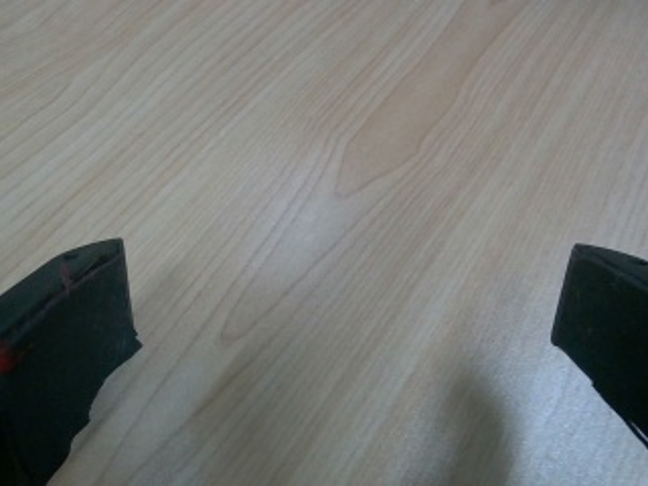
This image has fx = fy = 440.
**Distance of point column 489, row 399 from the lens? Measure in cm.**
11.4 centimeters

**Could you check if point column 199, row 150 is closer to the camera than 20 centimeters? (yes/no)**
yes

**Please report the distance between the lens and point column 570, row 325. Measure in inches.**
3.4 inches

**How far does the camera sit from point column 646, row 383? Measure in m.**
0.071 meters

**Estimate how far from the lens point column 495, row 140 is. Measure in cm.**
15.9 centimeters

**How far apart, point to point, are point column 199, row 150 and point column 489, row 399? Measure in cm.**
12.4 centimeters

